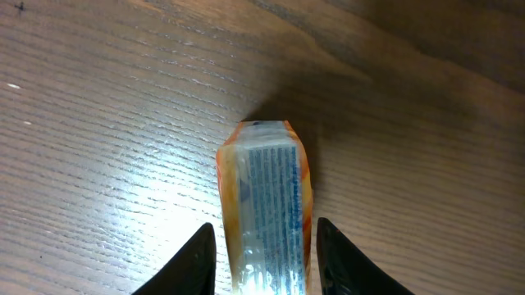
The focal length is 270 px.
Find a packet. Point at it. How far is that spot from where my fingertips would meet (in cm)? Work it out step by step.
Where the fingertips would meet: pixel (259, 244), depth ≈ 9.5 cm
Packet: pixel (263, 171), depth ≈ 7.8 cm
Forward = object depth - fingertip depth = 7.8 - 9.5 = -1.7 cm
Right of the fingertips ≈ 0.1 cm
Down from the fingertips ≈ -2.7 cm
Total distance = √(forward² + right² + down²) = √((-1.7)² + 0.1² + (-2.7)²) = 3.2 cm
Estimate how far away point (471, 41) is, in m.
0.123
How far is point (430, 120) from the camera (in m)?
0.131
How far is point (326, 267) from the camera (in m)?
0.083
